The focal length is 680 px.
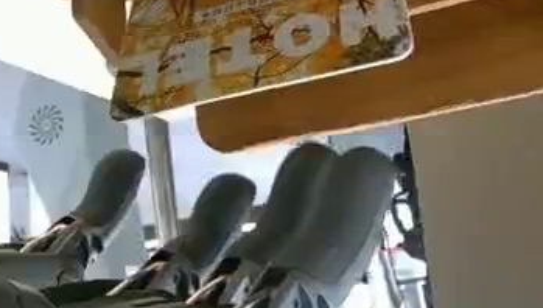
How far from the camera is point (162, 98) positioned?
0.12 m

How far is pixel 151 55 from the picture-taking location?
123mm

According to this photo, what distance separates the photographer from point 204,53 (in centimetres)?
11.9

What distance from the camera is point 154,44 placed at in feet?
0.41

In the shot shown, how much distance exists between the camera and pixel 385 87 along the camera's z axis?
0.560ft

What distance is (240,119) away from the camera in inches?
7.24

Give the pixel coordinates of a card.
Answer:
(265, 17)

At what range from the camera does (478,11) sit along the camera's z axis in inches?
6.60

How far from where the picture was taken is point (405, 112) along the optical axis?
0.548 ft
